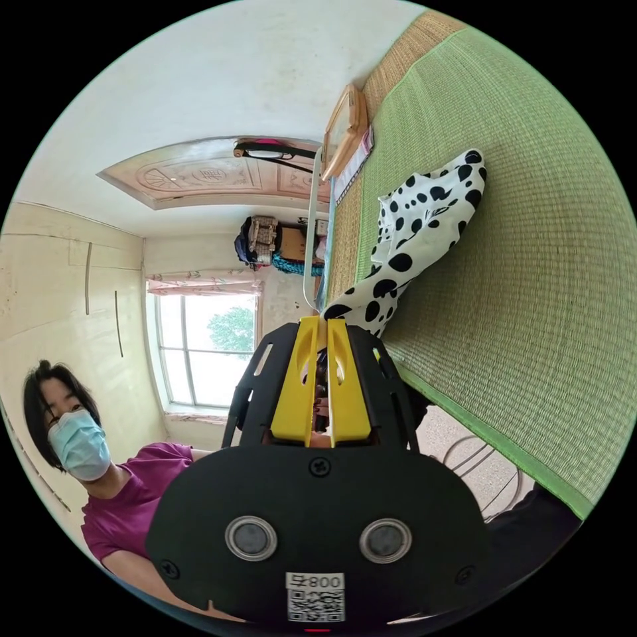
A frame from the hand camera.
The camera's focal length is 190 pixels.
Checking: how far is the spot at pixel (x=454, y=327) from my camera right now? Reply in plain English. Maybe 0.21 metres.
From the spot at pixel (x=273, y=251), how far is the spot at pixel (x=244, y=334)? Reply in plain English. Just about 1.66 metres.
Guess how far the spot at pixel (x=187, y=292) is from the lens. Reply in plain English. Looks like 2.49 metres.
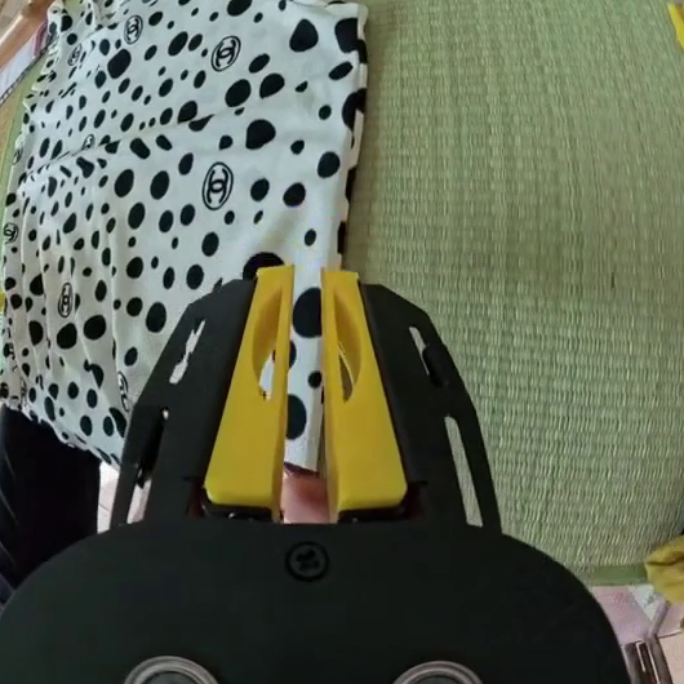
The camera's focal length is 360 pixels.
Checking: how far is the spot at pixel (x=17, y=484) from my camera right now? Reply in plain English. Maybe 0.36 metres.
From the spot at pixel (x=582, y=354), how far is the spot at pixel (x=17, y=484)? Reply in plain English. Just about 0.64 metres.
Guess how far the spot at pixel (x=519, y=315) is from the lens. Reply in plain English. Looks like 0.19 metres.
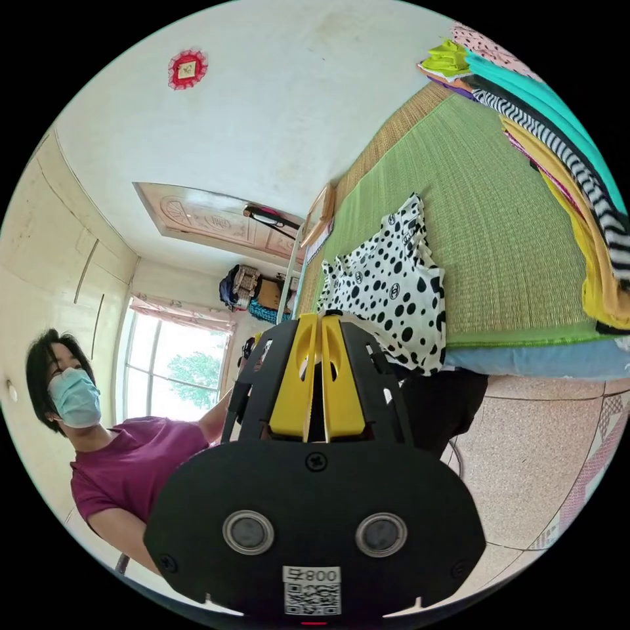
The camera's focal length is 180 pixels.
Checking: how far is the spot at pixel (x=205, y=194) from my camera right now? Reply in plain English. Maybe 1.16 metres.
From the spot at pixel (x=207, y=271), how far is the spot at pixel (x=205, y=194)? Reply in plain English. Just about 1.89 metres.
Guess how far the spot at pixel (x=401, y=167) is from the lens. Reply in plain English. Looks like 0.43 metres.
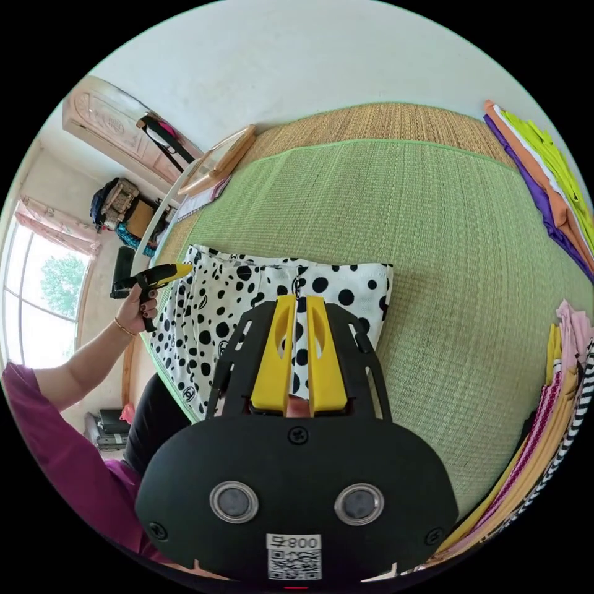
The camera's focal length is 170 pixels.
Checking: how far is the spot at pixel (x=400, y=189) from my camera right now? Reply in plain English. Maybe 0.23 metres.
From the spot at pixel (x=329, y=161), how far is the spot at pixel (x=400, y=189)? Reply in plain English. Just about 0.18 metres.
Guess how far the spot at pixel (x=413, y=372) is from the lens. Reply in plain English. Looks like 0.16 metres.
